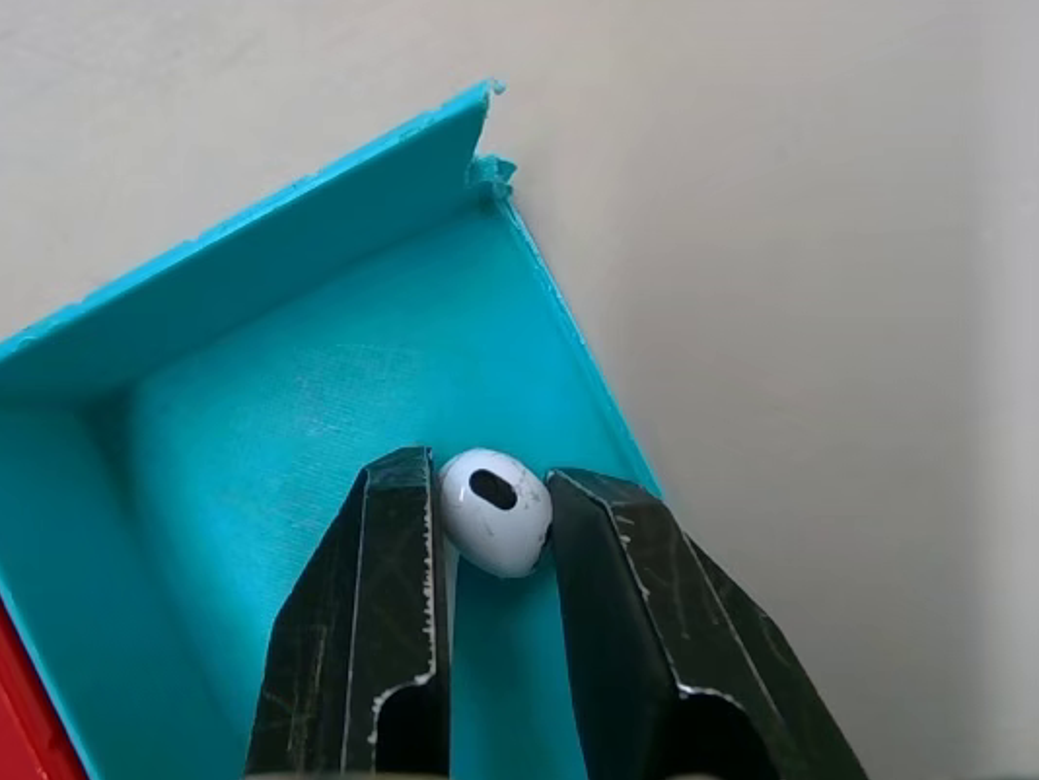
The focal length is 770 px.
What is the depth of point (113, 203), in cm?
12.0
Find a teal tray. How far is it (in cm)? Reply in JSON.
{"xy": [150, 456], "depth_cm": 11.6}
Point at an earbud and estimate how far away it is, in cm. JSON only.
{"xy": [497, 506], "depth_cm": 9.2}
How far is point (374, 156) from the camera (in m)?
0.080
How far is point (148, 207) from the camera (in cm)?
11.9
